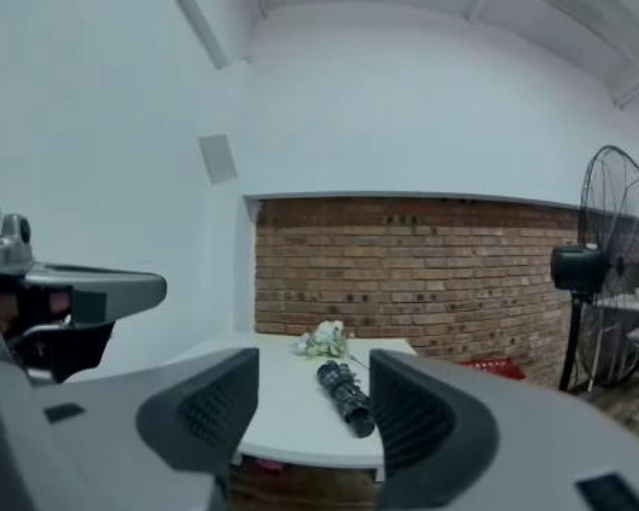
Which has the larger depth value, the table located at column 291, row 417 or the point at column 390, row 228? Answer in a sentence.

Between the table located at column 291, row 417 and the point at column 390, row 228, the one lying at greater depth is the point at column 390, row 228.

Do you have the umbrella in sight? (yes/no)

Yes

